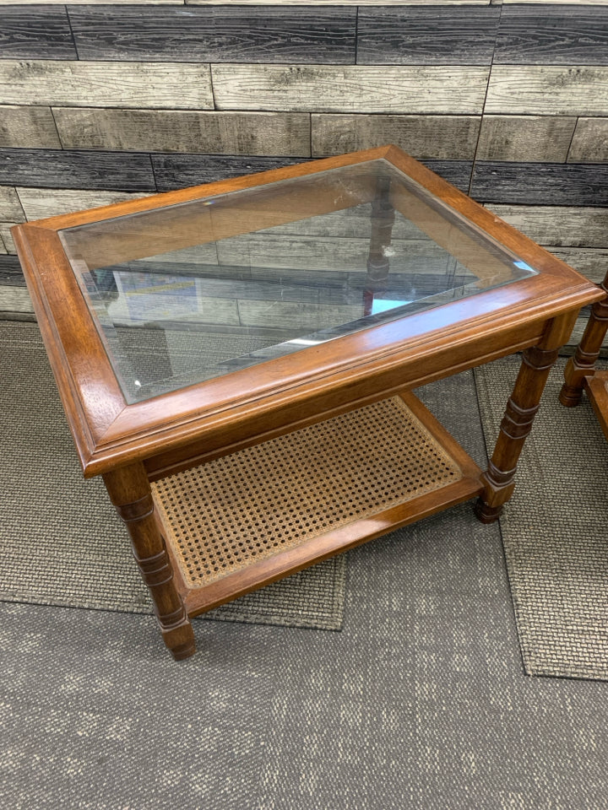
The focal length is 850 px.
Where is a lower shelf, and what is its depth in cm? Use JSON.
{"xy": [308, 496], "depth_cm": 132.8}
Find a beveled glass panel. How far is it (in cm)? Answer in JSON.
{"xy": [273, 271], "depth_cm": 118.1}
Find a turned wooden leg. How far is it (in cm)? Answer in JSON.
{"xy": [519, 418], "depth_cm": 121.0}
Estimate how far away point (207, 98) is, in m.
1.42
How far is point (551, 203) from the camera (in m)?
1.50
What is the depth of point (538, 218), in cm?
151.8
